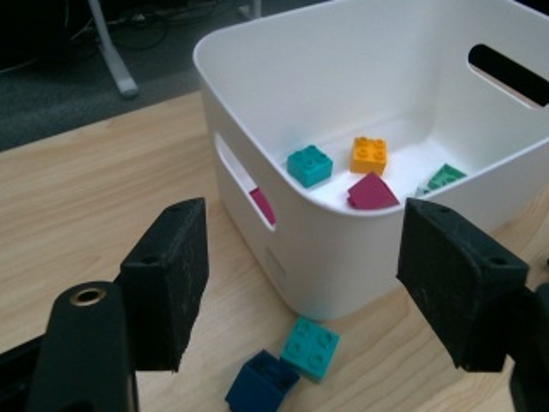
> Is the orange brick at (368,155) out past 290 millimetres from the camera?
Yes
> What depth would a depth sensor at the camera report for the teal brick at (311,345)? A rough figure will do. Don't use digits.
Two hundred fifty-two millimetres
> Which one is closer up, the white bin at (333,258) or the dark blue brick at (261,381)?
The white bin
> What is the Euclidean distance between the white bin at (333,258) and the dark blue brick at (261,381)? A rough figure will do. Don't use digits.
Ninety-five millimetres
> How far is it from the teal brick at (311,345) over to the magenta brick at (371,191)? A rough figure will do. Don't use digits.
One hundred forty-three millimetres
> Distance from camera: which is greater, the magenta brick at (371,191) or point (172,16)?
Point (172,16)
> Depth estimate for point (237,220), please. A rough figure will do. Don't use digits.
Three hundred five millimetres
